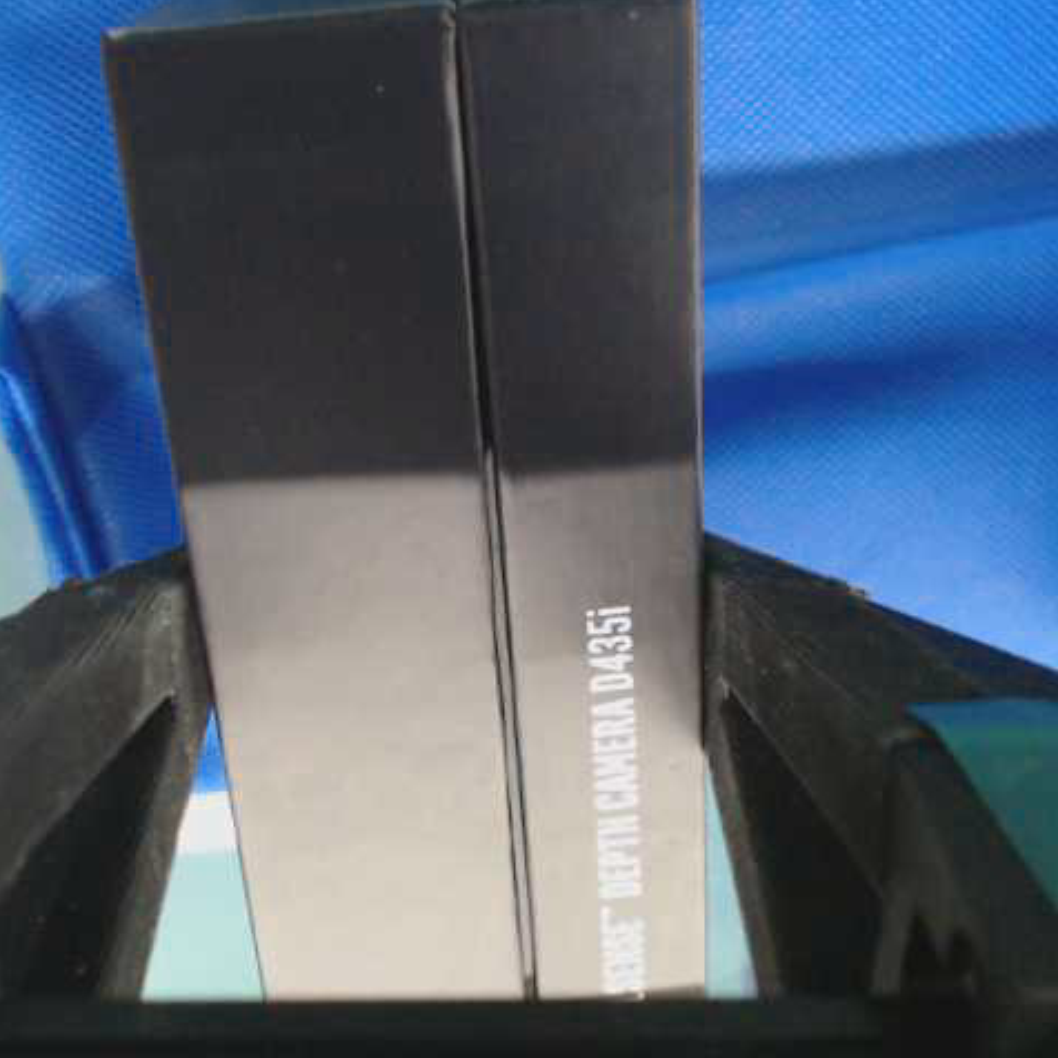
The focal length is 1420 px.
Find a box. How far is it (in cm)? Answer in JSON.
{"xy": [290, 123], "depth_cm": 12.4}
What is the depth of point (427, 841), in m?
0.156
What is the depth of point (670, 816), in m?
0.155
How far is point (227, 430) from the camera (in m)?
0.136
